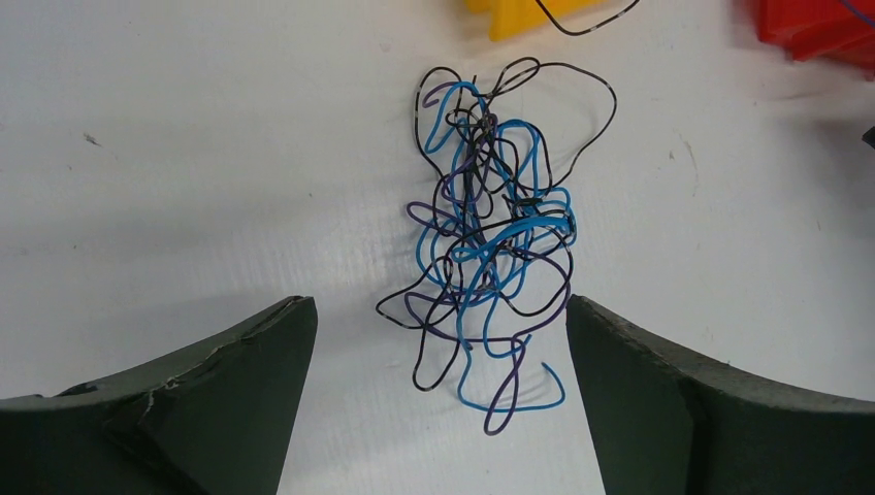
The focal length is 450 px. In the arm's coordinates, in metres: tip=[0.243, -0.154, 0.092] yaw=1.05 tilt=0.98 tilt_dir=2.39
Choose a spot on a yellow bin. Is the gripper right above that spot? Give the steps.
Yellow bin: pixel (512, 25)
Where the gripper would land: (392, 299)
Offset right in the picture ~ 0.053 m
Offset up in the picture ~ 0.134 m
Picture right, in the arm's axes = (cos(yaw), sin(yaw)) = (cos(1.05), sin(1.05)) = (0.498, 0.867)
Picture up, in the arm's axes = (-sin(yaw), cos(yaw)) = (-0.867, 0.498)
Move = offset right * picture right + offset up * picture up = 0.053 * (0.498, 0.867) + 0.134 * (-0.867, 0.498) = (-0.090, 0.113) m
New position = tip + move = (0.243, -0.154) + (-0.090, 0.113) = (0.153, -0.041) m
Length of the move = sqrt((-0.090)**2 + 0.113**2) = 0.144 m
Lined up (within 0.02 m)? 0.144 >= 0.02, so no
